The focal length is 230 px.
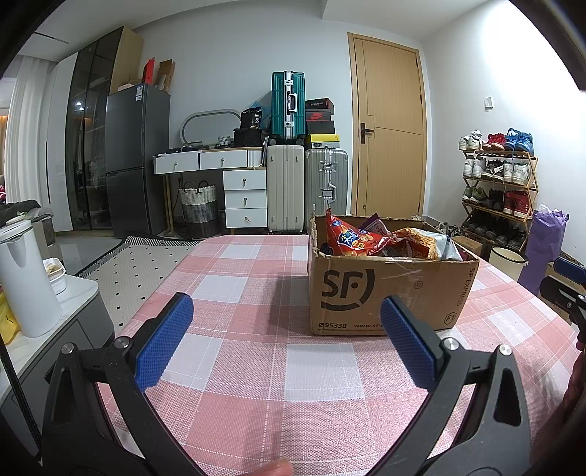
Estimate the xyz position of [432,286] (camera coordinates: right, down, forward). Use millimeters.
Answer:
(155, 61, 199)

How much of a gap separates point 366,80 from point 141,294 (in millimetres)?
2783

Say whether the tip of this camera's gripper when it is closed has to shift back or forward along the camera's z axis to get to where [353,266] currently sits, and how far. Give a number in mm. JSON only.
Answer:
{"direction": "forward", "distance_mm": 75}

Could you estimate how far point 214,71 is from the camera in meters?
1.87

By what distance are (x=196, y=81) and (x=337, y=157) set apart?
1703mm

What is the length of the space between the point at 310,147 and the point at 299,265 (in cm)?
158.6

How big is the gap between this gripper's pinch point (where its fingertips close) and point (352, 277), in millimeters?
102

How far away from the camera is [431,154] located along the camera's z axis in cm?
224.0

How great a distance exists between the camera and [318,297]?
8.74 inches

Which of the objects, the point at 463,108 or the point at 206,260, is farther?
the point at 463,108

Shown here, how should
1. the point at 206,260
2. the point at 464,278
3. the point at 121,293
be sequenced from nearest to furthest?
the point at 464,278 → the point at 206,260 → the point at 121,293

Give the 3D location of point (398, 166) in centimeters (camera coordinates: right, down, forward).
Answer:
(126.6, -71.2, 228.3)

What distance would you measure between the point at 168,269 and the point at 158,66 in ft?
7.55

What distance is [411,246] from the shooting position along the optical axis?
8.84 inches

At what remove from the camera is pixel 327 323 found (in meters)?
0.23

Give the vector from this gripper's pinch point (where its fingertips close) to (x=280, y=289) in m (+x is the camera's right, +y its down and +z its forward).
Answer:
(-0.010, 0.059, 0.215)

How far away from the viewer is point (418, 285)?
201 millimetres

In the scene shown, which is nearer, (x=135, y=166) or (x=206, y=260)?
(x=206, y=260)

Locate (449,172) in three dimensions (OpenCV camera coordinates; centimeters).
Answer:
(176.9, -61.7, 193.5)

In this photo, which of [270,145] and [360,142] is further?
[360,142]

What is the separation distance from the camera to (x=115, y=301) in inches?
35.68

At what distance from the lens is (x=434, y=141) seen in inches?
84.41

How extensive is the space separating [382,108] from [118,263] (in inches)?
114.59

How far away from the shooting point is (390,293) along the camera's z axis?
20.9cm

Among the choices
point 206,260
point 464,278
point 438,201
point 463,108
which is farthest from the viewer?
point 438,201

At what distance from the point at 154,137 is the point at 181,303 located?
2.24 m

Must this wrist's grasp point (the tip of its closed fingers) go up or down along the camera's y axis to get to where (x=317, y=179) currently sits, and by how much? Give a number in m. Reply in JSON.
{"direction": "up", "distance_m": 0.430}
